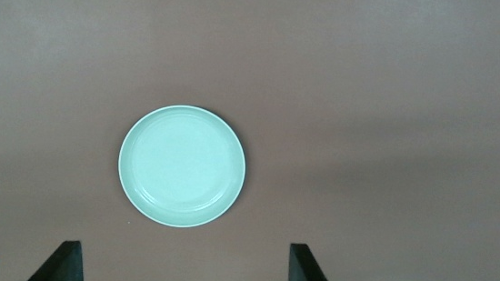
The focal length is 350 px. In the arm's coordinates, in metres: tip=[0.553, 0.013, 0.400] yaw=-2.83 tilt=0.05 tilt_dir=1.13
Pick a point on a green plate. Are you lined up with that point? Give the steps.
Green plate: pixel (180, 155)
Going straight down, the gripper lands at: (211, 122)
Offset right in the picture ≈ -0.052 m
Offset up in the picture ≈ -0.055 m
Picture right, in the arm's axes = (cos(yaw), sin(yaw)) = (cos(-2.83), sin(-2.83)) = (-0.952, -0.307)
Picture up, in the arm's axes = (-sin(yaw), cos(yaw)) = (0.307, -0.952)
Move = offset right · picture right + offset up · picture up = -0.052 · (-0.952, -0.307) + (-0.055) · (0.307, -0.952) = (0.033, 0.068) m
Goal = tip + move = (0.553, 0.013) + (0.033, 0.068) = (0.586, 0.081) m
Distance to move = √(0.033² + 0.068²) = 0.076 m
Lined up (within 0.02 m)? 0.076 ≥ 0.02, so no
